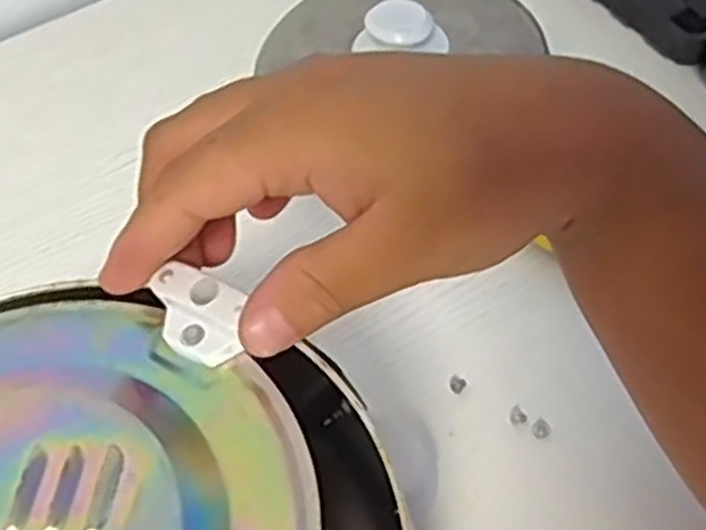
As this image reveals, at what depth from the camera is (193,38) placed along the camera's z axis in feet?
1.991

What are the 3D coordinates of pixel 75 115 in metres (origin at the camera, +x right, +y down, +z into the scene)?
(-0.171, -0.093, 0.575)

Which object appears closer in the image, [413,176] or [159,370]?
[413,176]

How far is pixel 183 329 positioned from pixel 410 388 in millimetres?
192

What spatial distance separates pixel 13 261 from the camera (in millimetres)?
522

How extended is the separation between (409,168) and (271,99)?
0.038 meters

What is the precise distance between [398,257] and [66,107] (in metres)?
0.425

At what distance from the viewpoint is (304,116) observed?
0.681 ft

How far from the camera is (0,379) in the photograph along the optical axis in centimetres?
24.9

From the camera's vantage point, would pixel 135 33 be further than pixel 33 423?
Yes

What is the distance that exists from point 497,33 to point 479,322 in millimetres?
198

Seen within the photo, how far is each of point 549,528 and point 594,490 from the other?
27 millimetres

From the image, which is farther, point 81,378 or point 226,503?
point 81,378

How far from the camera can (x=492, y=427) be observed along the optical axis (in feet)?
1.305

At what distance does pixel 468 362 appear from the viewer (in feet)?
1.372

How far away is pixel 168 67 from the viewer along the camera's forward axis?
1.922ft

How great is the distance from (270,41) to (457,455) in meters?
0.302

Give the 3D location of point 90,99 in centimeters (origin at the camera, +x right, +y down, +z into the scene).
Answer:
(-16.4, -10.4, 58.0)

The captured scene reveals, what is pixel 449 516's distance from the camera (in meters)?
0.376

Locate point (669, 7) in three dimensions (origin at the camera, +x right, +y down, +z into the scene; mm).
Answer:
(197, -160, 514)

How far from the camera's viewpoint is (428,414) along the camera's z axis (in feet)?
1.337

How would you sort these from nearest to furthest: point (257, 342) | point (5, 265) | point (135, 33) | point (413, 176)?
point (413, 176) → point (257, 342) → point (5, 265) → point (135, 33)

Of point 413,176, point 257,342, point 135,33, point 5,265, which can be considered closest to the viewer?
point 413,176
